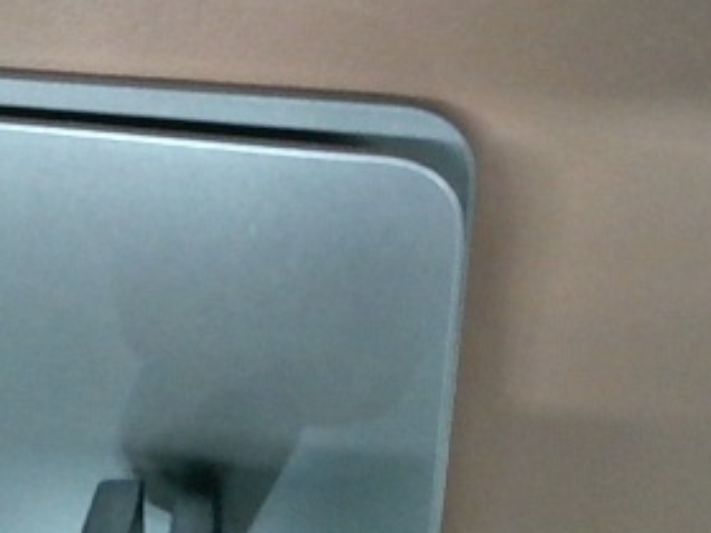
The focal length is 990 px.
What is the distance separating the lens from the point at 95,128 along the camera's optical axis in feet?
0.488

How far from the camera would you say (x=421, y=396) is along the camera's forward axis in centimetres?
16.3

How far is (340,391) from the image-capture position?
163 millimetres

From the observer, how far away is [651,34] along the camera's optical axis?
5.61 inches

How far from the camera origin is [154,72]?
0.502ft

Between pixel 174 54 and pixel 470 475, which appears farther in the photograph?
pixel 470 475

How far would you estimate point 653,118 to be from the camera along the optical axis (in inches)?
5.81

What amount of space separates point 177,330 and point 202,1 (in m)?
0.053

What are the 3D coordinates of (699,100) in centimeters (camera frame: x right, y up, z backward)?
(4.9, 2.4, -14.6)

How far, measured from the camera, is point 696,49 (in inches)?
5.62

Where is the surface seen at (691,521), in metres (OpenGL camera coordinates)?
(0.056, -0.042, -0.177)

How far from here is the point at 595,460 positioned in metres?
0.174

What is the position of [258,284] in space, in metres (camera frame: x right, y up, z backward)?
(-0.015, -0.003, -0.155)

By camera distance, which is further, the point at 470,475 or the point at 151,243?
the point at 470,475

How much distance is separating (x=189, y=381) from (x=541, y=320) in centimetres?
5.8

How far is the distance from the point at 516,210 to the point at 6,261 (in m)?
0.083

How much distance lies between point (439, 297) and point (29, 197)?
0.067 metres

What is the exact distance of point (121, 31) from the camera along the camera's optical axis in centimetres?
15.1

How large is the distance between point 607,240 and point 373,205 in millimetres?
37

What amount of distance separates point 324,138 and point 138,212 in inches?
1.24
